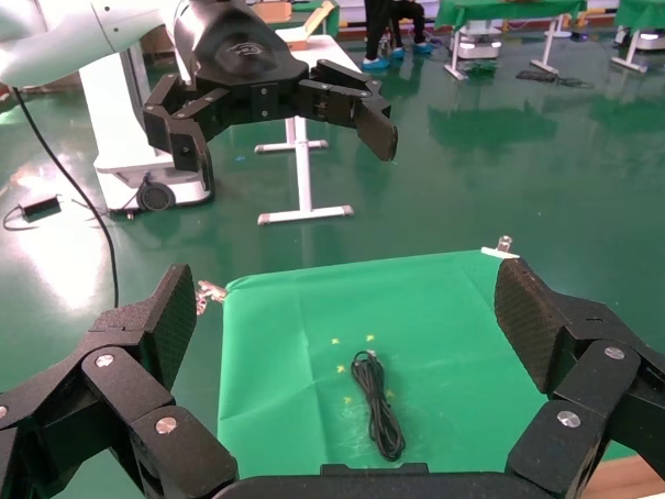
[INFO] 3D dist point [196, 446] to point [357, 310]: 0.809 meters
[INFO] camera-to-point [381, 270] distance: 0.976 meters
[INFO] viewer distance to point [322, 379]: 0.745 meters
